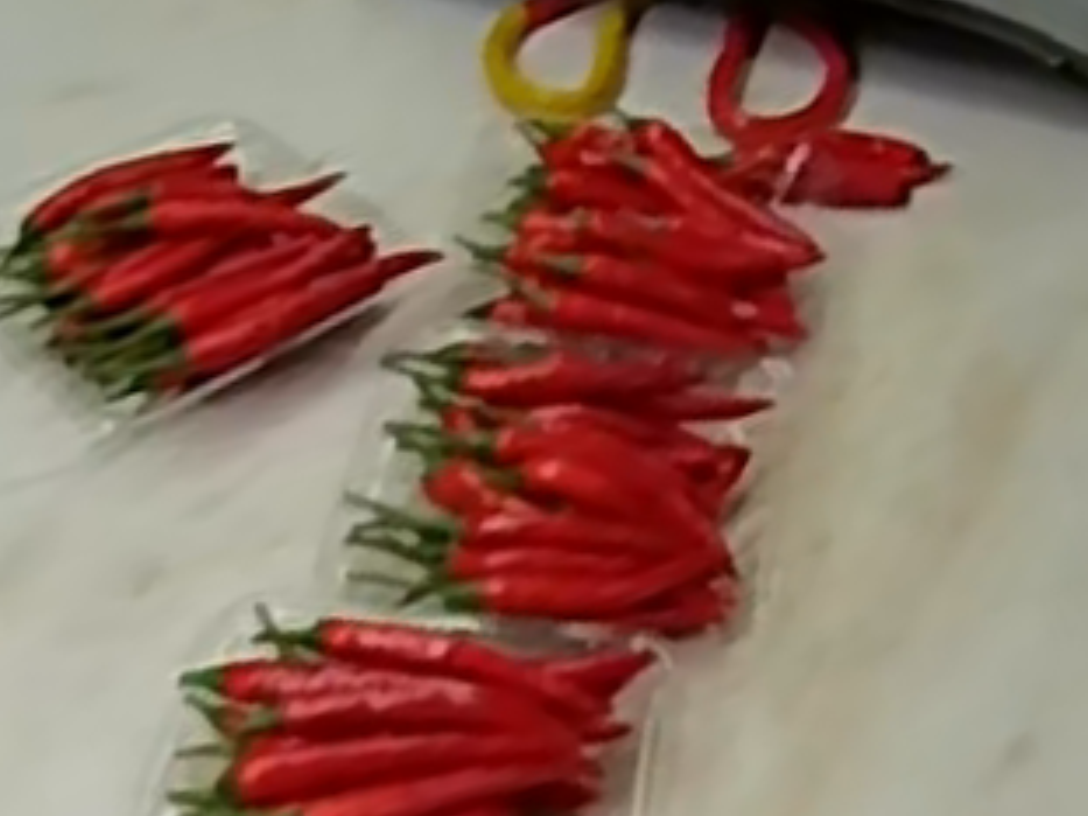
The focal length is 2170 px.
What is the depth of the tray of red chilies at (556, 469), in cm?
64.2
